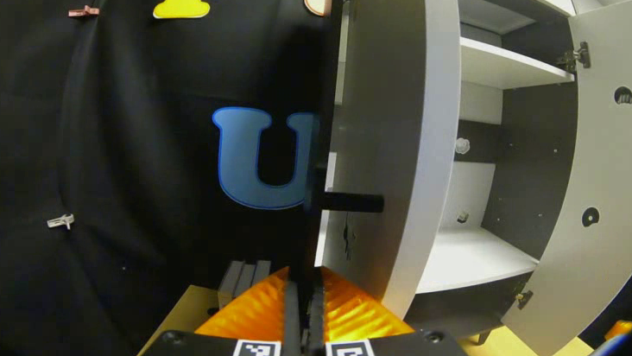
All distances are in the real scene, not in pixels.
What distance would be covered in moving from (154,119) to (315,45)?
40.5cm

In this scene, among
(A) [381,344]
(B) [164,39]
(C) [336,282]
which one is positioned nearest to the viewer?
(A) [381,344]

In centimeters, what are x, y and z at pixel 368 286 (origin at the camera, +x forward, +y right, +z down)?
(13.1, 2.7, 6.4)

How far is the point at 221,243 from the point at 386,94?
59.1 centimetres

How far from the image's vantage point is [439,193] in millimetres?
97

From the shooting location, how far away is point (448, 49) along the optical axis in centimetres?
8.2

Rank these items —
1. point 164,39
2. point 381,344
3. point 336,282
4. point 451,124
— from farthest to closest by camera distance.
point 164,39 > point 336,282 > point 451,124 > point 381,344

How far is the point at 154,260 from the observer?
60.9 centimetres

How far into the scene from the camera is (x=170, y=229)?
59.2 cm

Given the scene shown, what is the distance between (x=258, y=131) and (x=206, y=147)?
120 millimetres

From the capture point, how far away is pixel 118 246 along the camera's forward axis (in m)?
0.590

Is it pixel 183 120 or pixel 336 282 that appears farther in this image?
pixel 183 120

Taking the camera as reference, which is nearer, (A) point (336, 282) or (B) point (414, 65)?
(B) point (414, 65)

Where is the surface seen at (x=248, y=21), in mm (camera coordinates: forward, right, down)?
(494, -146, -381)

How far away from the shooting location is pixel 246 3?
483mm

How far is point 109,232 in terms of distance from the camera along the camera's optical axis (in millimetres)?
577

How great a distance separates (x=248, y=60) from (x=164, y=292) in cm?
72.5

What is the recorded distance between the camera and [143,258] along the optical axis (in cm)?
60.6

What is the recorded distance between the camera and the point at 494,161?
1.598 ft

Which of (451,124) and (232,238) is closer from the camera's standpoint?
(451,124)

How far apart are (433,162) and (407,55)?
50 millimetres

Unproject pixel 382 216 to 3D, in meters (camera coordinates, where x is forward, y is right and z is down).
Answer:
(0.127, 0.031, 0.021)

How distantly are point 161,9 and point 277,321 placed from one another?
2.338 ft
